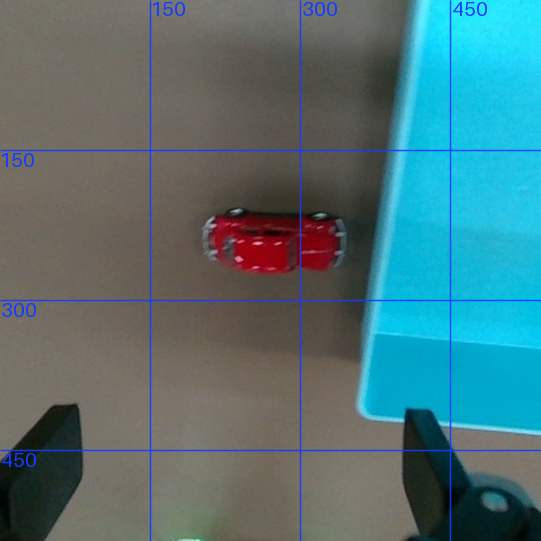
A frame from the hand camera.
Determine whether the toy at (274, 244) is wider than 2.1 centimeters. yes
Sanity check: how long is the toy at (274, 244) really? 11.9 centimeters
